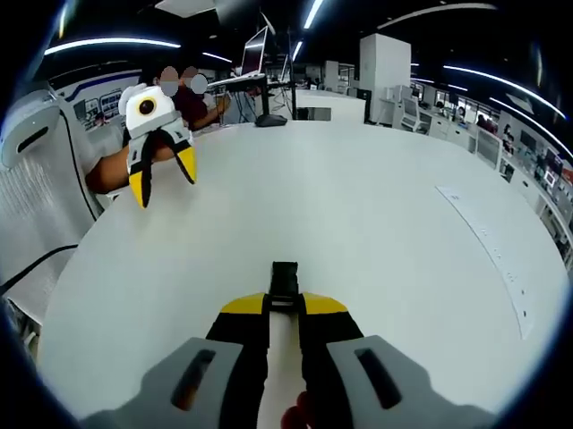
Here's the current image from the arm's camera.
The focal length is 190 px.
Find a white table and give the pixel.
x=358, y=206
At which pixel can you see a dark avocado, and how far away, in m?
I can't find the dark avocado in this picture.
